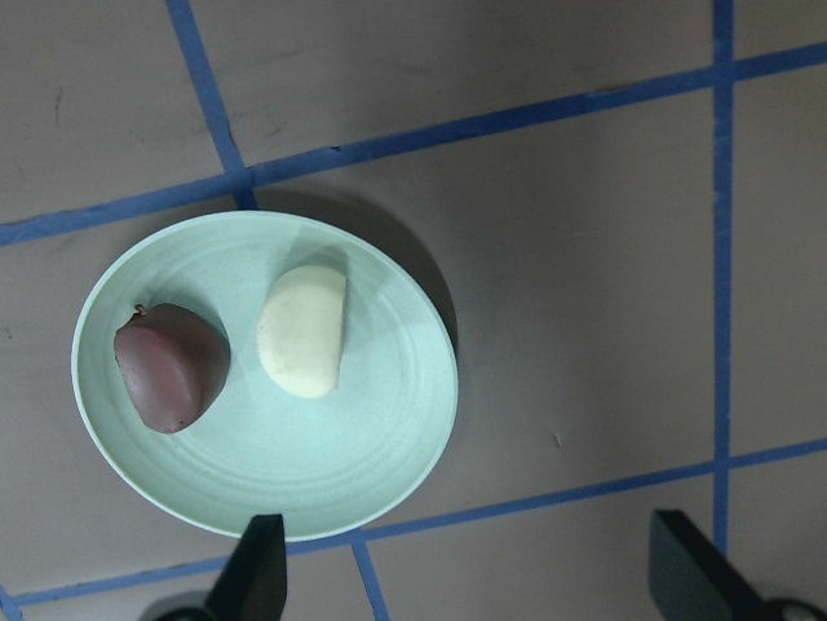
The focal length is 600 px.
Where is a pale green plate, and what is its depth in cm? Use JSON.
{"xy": [328, 462], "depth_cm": 35.6}
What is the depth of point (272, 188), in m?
0.30
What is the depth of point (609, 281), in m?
0.32
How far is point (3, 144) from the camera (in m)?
0.28
